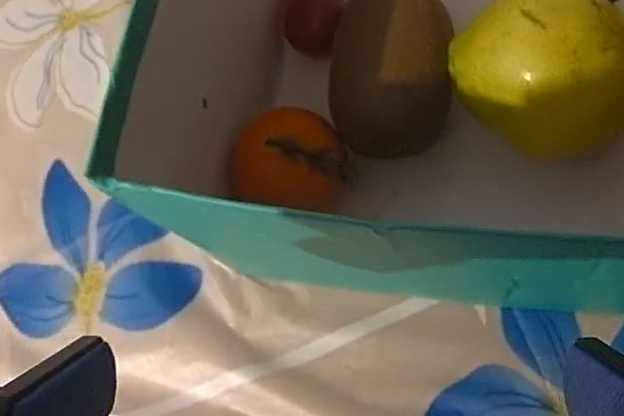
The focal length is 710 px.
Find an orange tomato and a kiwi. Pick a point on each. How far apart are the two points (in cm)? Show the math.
Orange tomato: at (289, 158), depth ≈ 23.6 cm
Kiwi: at (389, 64), depth ≈ 23.9 cm
Difference across the image ≈ 4.7 cm
Depth difference = 23.9 − 23.6 = 0.3 cm
Total distance = √(difference across the image² + depth difference²) = √(4.7² + 0.3²) = 4.7 cm
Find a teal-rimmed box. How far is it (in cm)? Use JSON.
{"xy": [148, 77], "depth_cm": 19.6}
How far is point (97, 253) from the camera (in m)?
0.290
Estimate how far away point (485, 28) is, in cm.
21.9
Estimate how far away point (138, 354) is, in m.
0.270
